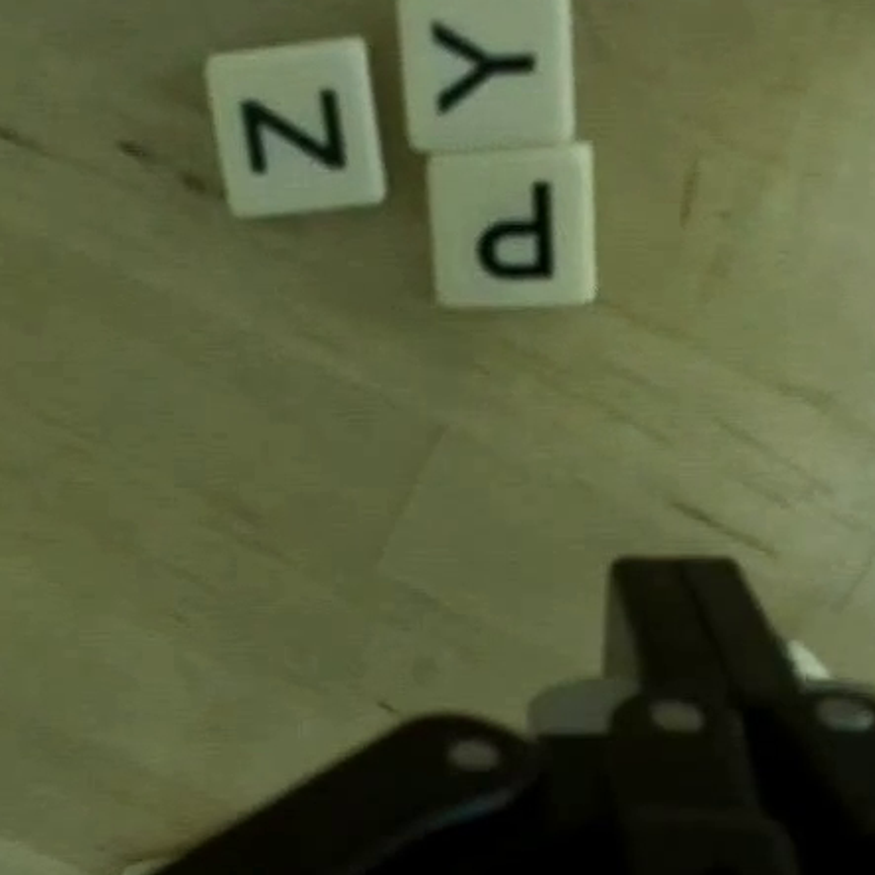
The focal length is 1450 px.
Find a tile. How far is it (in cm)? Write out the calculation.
Position in the image: (478, 22)
Edge pixels: (401, 67), (570, 55)
Span in the image = √((570 − 401)² + (67 − 55)²) = 169 px
True span ≈ 1.9 cm
Depth = focal length × true span ÷ span in the image = 1450 × 1.9 ÷ 169 = 16.3 cm
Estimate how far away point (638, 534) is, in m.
0.186
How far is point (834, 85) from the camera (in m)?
0.160
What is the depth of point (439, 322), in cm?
17.8
